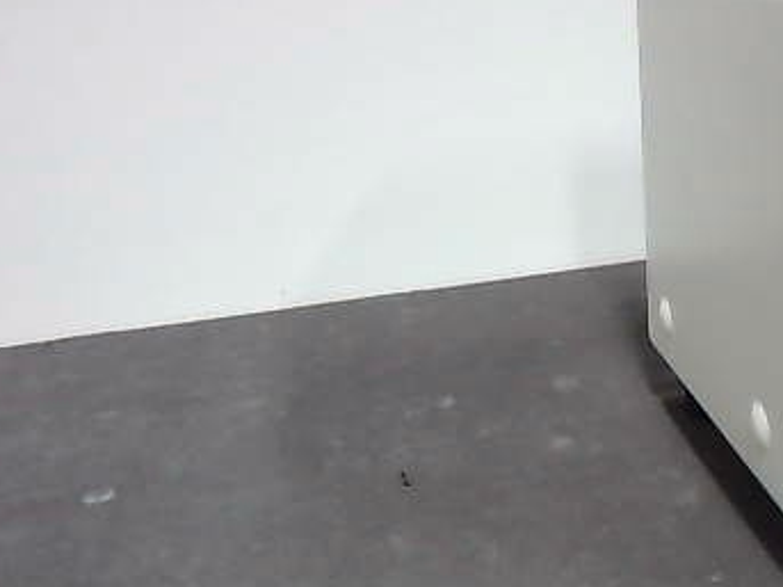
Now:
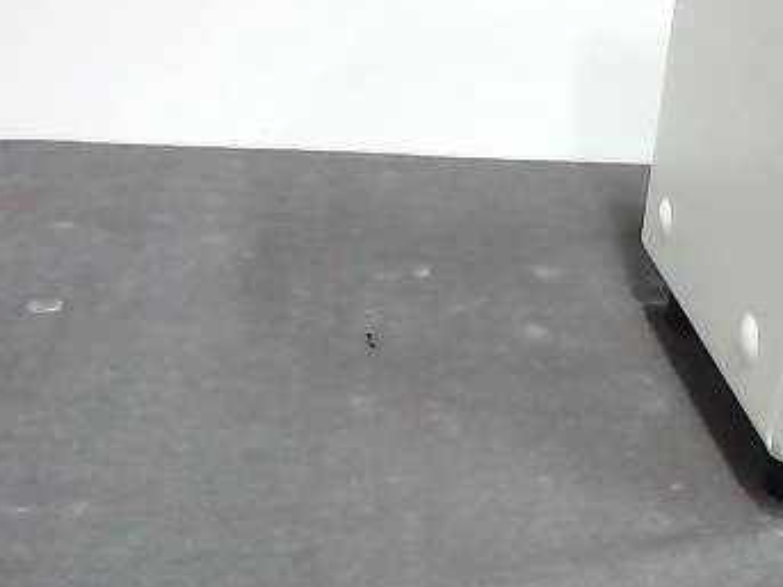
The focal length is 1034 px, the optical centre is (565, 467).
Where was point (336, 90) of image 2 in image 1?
[346, 243]
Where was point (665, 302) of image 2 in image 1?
[681, 393]
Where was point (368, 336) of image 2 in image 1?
[403, 475]
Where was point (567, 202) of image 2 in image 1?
[577, 309]
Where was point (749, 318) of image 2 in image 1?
[757, 404]
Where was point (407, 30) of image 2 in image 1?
[403, 178]
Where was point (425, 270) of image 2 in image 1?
[450, 400]
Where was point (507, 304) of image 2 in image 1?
[531, 421]
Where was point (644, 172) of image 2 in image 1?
[643, 268]
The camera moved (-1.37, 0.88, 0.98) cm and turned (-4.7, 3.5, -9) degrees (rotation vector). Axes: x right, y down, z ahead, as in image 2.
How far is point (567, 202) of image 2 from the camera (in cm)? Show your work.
In image 1: (577, 309)
Lens distortion: small
Corrected for the turn = (577, 309) rotated by (4.7, -3.5, 9) degrees = (545, 220)
Disparity in x = 545 - 567 = -22 px
Pixels from centre = 545 - 565 = -20 px
Depth = (focal length × move right - pixels from centre × move ahead) / disparity = (1034 × (-1.37) - (-20) × 0.98) / (-22) = (-1416.58 - (-19.6)) / (-22) = -1396.98 / (-22) = 63.5 cm
